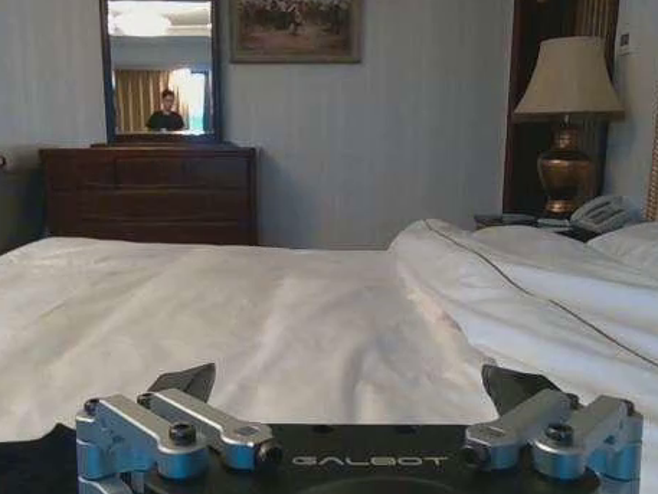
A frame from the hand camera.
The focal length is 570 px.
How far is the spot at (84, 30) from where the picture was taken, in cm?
333.6 centimeters.
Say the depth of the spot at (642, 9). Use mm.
2173 millimeters.
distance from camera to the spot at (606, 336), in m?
0.705 meters.
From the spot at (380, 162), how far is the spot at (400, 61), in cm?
62.9 centimeters.
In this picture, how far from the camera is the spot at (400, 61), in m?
3.481 meters.
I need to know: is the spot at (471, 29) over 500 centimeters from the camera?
No.
